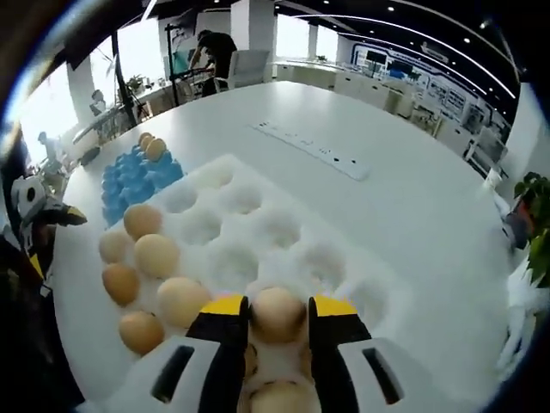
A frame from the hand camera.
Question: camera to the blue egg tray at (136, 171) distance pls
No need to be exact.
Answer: 23 cm

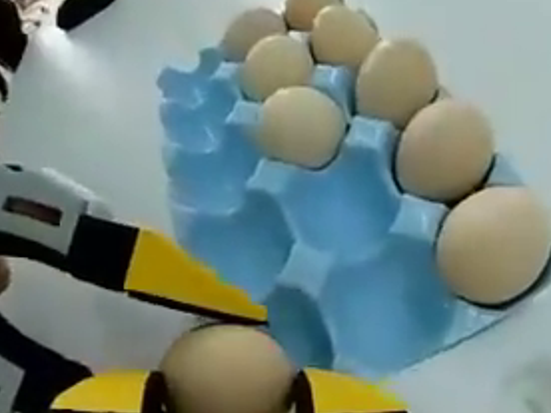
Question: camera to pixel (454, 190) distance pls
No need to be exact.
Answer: 16 cm

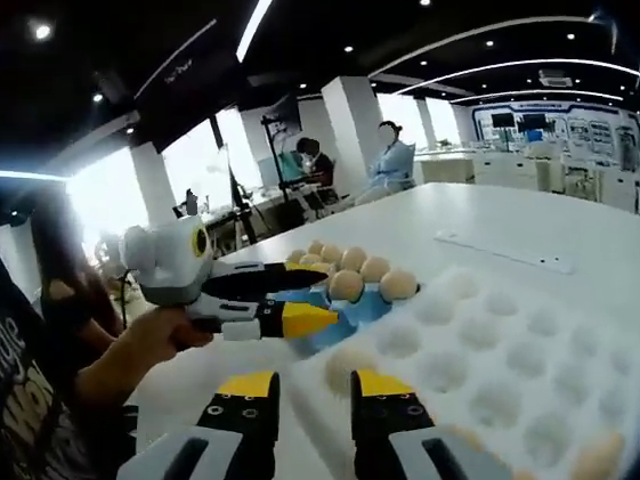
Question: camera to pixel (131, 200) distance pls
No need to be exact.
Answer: 349 cm

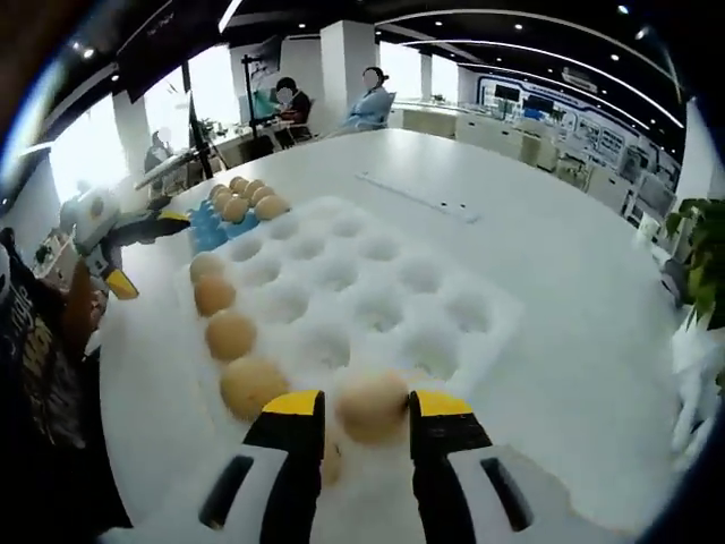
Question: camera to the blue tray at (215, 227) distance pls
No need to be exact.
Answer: 31 cm

